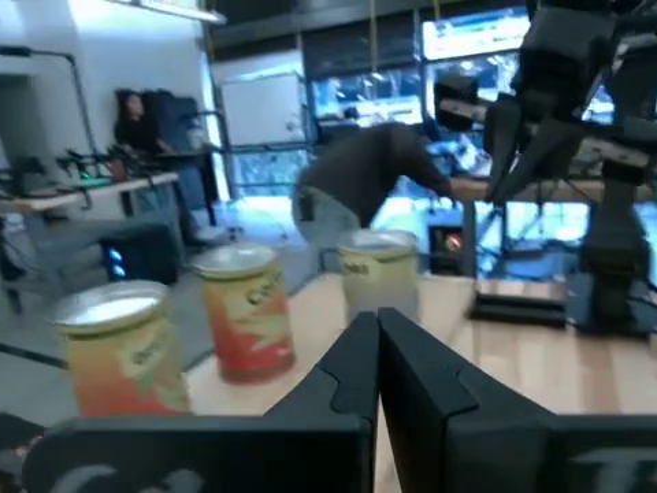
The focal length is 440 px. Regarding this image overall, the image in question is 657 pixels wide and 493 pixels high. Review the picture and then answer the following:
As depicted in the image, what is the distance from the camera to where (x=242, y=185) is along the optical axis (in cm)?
523.2

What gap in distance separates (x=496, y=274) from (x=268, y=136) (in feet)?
10.49

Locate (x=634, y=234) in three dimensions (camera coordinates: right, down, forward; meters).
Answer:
(0.424, -0.016, 0.604)

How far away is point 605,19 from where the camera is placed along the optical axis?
0.30m

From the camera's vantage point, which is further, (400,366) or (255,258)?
(255,258)

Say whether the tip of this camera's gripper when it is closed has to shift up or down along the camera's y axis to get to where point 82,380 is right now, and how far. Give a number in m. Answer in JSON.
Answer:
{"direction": "down", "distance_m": 0.059}

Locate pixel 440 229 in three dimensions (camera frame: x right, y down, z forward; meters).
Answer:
(0.659, -0.100, 2.613)

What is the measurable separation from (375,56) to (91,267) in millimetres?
3181

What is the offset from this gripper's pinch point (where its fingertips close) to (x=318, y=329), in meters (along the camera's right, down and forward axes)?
(-0.021, 0.060, 0.321)

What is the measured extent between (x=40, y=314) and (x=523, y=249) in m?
3.47

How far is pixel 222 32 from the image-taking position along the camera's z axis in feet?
16.36

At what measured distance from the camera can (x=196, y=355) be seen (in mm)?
2348

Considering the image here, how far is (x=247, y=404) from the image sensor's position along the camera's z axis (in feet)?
1.06

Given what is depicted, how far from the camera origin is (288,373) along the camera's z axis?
0.36 meters

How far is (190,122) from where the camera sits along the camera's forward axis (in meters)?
4.42

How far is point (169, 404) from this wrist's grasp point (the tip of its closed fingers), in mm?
223

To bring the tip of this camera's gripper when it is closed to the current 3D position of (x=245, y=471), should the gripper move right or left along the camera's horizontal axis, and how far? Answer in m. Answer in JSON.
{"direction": "left", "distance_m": 0.018}

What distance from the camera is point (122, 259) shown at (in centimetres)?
312.9

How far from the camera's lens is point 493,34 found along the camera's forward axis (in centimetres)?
389.7

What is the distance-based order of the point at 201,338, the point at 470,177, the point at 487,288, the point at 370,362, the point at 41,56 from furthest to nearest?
the point at 41,56, the point at 201,338, the point at 470,177, the point at 487,288, the point at 370,362

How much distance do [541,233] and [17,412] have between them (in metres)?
3.32

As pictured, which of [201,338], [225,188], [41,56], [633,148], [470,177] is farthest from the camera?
[225,188]

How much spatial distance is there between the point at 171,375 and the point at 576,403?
1.524ft

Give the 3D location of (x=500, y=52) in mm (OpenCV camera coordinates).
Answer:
(1528, -1722, 3918)

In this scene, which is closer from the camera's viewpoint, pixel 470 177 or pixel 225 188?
pixel 470 177

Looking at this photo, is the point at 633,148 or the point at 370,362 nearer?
the point at 370,362

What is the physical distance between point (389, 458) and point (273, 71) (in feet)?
16.60
